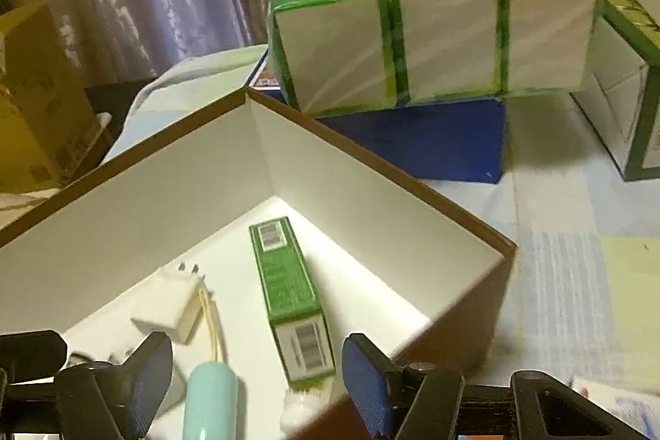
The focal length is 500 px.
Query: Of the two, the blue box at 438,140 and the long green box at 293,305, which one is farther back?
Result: The blue box
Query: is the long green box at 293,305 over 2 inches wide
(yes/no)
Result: No
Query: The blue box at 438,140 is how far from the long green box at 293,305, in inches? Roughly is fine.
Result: About 8 inches
